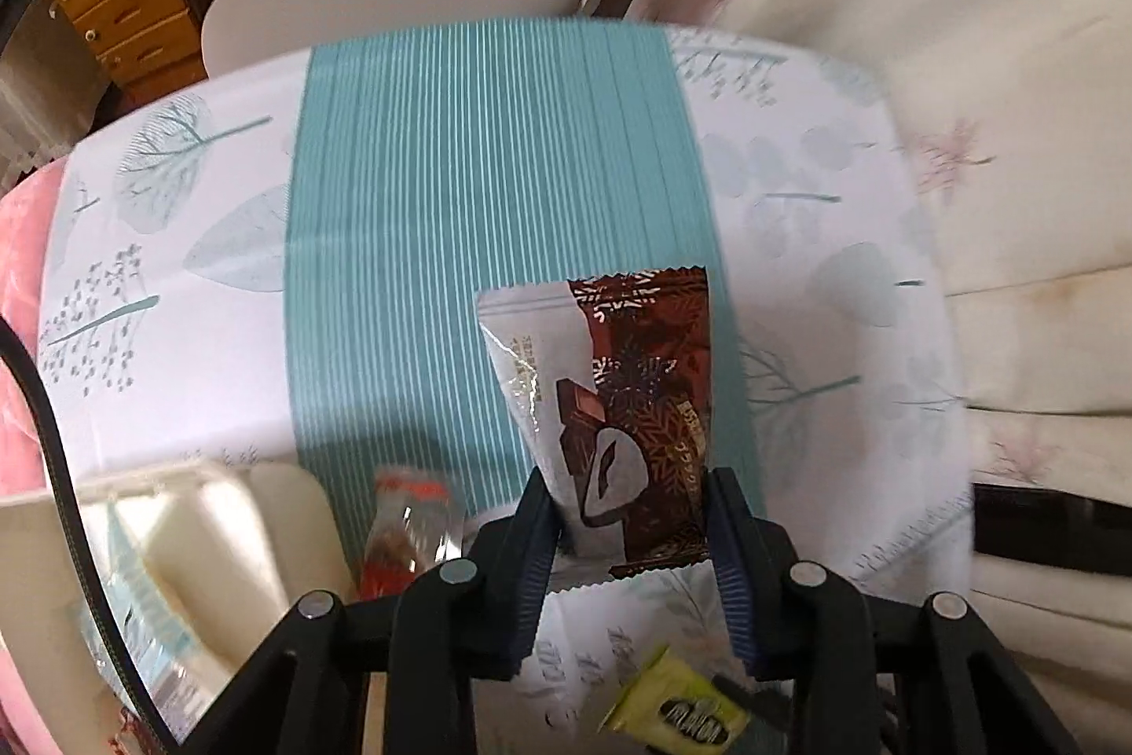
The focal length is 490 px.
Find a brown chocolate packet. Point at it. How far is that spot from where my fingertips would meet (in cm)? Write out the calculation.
Where the fingertips would meet: at (625, 487), depth ≈ 13.1 cm
Brown chocolate packet: at (604, 364), depth ≈ 10.2 cm
Ahead = object depth - fingertip depth = 10.2 - 13.1 = -2.9 cm
Right of the fingertips ≈ -0.4 cm
Down from the fingertips ≈ -3.4 cm
Total distance = √(ahead² + right² + down²) = √((-2.9)² + (-0.4)² + (-3.4)²) = 4.5 cm
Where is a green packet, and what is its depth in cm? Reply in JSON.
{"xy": [669, 709], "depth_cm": 18.0}
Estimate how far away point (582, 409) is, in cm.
10.2
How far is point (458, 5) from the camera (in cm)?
42.8
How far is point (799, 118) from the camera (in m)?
0.30
